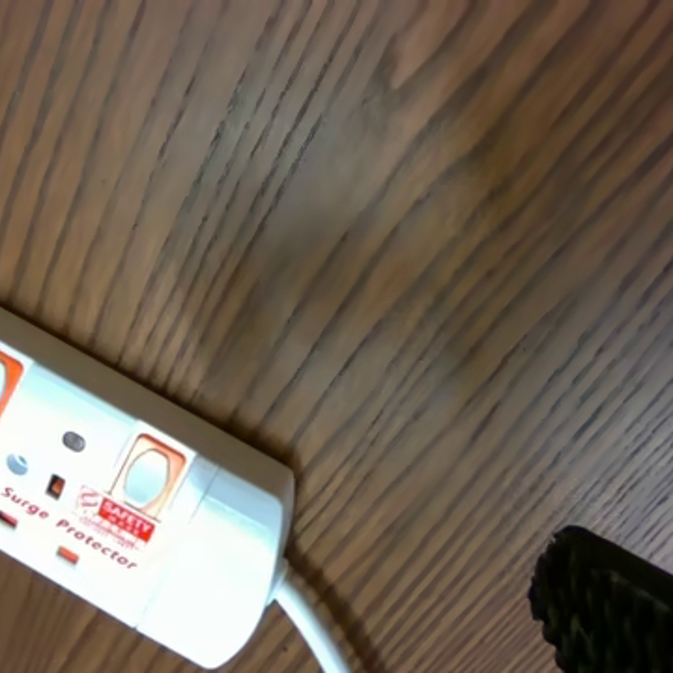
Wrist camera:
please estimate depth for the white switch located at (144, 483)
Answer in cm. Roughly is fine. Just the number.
17
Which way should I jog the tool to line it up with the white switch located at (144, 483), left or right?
left
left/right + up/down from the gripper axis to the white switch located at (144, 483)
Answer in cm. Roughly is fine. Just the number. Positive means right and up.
[-3, -4]
